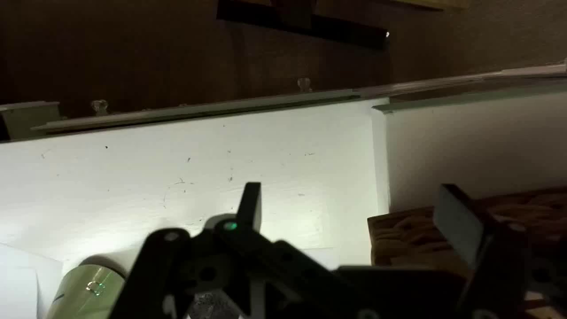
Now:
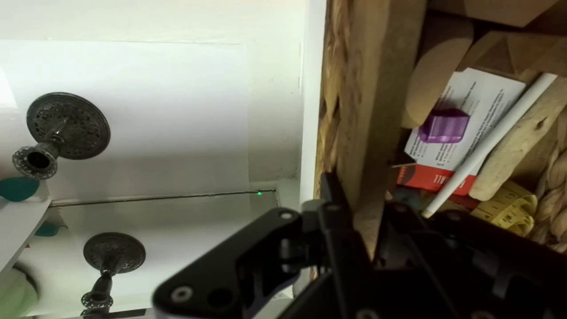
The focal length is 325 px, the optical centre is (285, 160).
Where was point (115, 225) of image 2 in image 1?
out of view
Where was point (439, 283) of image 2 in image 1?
on the gripper
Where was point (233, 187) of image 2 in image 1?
out of view
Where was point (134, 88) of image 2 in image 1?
hidden
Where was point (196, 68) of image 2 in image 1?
hidden
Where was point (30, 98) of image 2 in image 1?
hidden
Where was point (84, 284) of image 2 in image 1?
out of view
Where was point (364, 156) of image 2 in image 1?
moved
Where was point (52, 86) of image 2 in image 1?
hidden
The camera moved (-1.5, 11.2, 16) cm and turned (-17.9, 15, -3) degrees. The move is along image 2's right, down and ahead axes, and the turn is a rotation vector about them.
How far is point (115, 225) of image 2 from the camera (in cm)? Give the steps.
Match in image 1: out of view, so can't triangulate
Depth by eye ~ 50.8 cm
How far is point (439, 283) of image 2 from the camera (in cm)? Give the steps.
Match in image 1: it moves with the camera, so can't triangulate
Depth by eye ~ 8.0 cm
